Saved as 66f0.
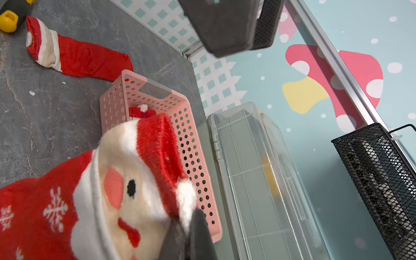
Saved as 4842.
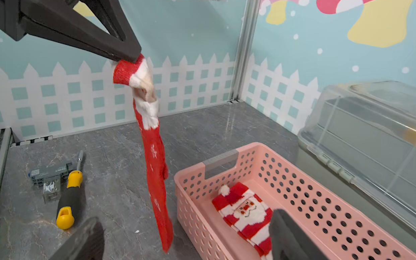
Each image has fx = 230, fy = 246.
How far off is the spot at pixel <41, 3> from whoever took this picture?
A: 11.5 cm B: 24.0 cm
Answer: A
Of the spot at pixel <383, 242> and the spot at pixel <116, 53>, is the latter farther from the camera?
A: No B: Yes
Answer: A
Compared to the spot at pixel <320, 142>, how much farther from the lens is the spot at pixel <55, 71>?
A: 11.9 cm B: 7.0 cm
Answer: B
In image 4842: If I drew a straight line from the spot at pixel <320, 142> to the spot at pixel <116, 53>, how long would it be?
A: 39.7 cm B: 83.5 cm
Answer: A
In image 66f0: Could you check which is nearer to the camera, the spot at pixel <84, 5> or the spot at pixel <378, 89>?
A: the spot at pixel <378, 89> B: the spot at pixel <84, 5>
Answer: B
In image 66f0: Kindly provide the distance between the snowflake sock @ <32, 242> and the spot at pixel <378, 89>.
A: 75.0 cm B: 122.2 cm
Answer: A
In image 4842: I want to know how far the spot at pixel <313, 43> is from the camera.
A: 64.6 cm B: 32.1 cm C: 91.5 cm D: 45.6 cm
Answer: A
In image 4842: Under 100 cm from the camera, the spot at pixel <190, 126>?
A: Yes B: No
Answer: A
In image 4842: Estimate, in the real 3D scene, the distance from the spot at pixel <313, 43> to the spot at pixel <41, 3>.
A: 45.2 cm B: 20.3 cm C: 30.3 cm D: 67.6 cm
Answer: D
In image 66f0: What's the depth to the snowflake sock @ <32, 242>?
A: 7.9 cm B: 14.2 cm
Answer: B
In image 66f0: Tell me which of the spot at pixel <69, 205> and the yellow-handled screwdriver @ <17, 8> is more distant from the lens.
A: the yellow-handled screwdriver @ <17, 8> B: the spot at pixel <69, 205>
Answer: A
